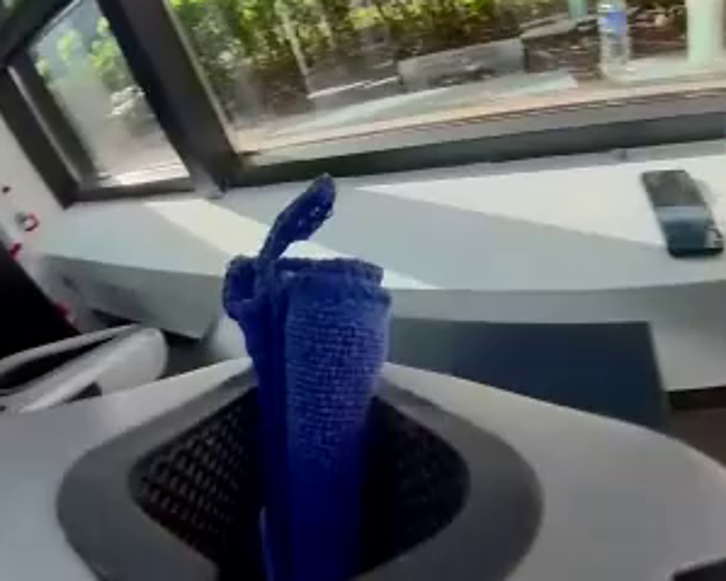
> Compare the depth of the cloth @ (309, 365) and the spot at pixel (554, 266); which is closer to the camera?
The cloth @ (309, 365).
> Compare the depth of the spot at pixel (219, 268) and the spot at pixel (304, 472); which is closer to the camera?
The spot at pixel (304, 472).
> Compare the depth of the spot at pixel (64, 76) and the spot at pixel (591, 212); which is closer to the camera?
The spot at pixel (591, 212).
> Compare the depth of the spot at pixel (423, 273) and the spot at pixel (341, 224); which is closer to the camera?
The spot at pixel (423, 273).
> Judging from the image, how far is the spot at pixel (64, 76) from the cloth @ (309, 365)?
1419 millimetres.
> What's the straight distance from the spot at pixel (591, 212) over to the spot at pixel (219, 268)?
619 millimetres.
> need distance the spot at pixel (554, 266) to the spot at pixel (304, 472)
456 millimetres.
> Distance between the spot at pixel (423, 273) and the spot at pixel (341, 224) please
198 millimetres.
